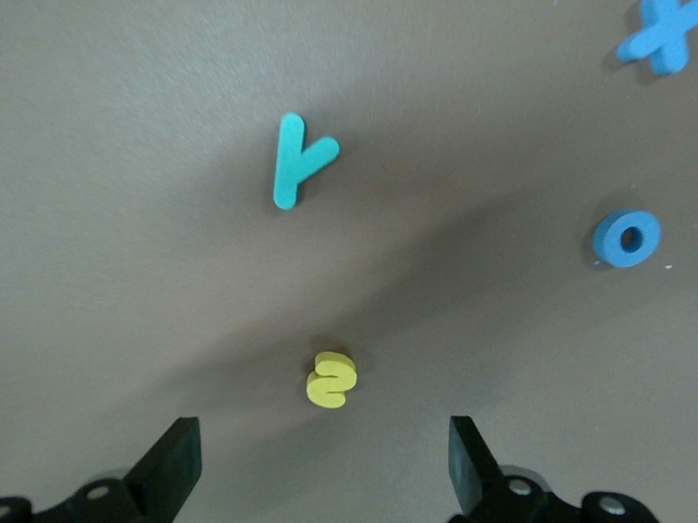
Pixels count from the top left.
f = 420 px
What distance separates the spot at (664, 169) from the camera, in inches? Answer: around 7.1 inches
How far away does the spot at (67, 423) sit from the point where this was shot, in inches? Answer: around 7.7 inches
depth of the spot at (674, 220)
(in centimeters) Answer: around 18.9 centimeters
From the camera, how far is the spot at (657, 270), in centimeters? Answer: around 19.7 centimeters
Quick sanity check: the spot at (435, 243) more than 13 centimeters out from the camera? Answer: yes
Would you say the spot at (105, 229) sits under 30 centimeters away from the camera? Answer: yes
